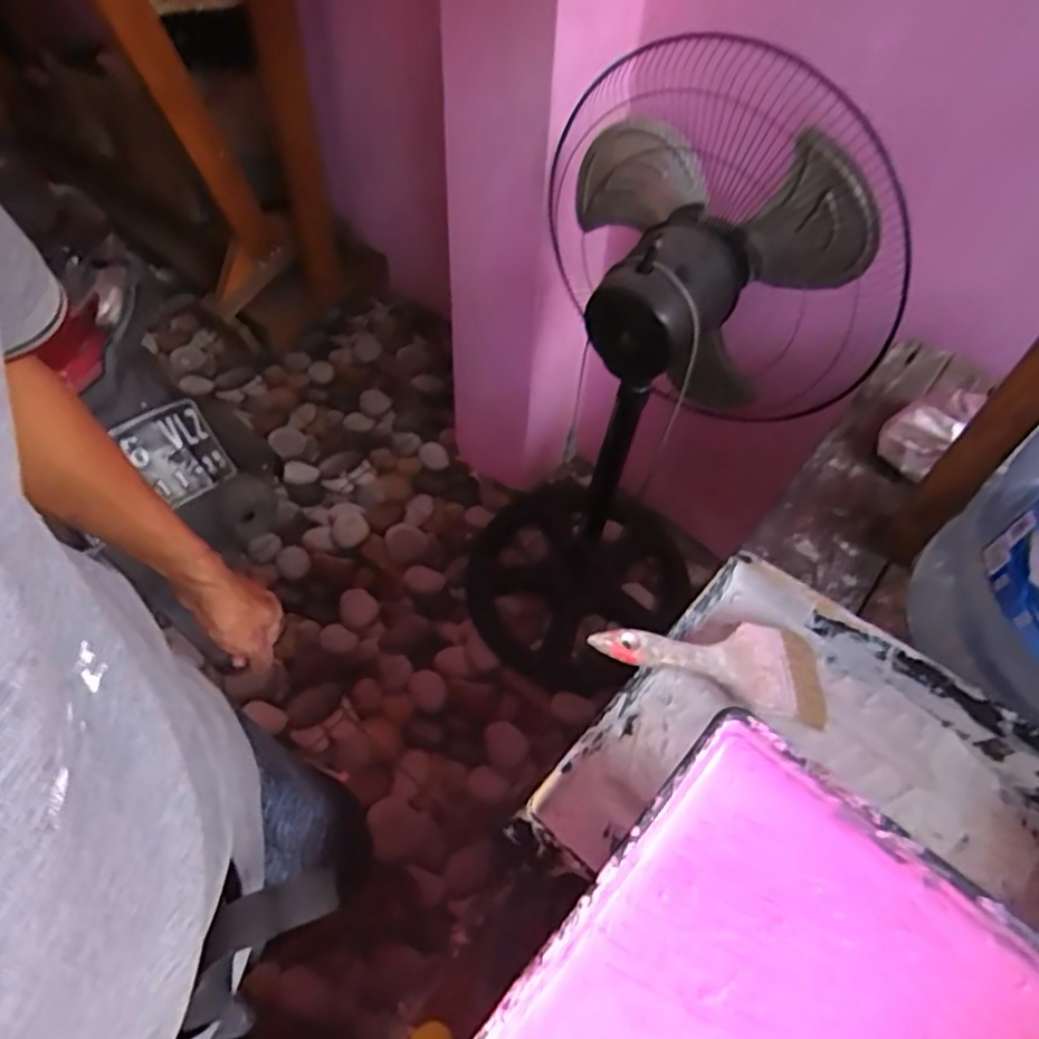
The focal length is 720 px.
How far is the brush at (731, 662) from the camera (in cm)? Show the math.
Edge pixels: (587, 637), (826, 725)
Physical size across the line of sight ≈ 19.3 cm
Size in the image = √((826 − 587)² + (725 − 637)²) = 255 px
Distance = focal length × physical size ÷ size in the image = 720 × 19.3 ÷ 255 = 54.5 cm
